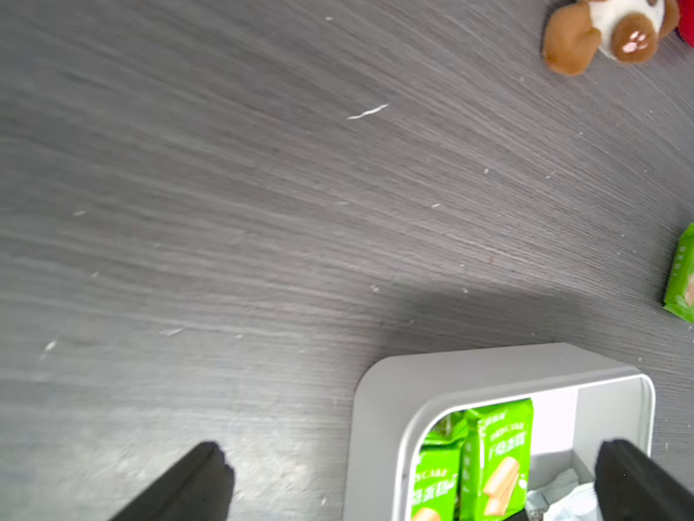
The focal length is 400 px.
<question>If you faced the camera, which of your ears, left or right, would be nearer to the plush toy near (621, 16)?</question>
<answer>left</answer>
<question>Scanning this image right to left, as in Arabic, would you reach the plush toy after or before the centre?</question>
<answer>before</answer>
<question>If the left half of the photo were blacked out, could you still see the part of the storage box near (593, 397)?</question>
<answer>yes</answer>
